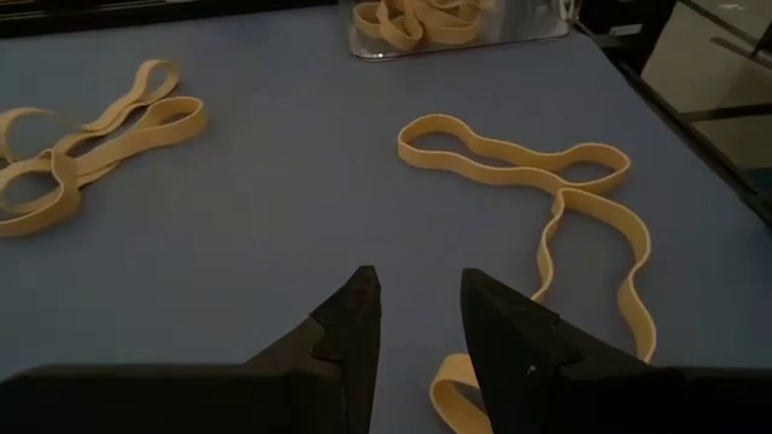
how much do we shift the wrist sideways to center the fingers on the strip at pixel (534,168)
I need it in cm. right 8.4 cm
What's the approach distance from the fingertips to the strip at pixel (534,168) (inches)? 6.0 in
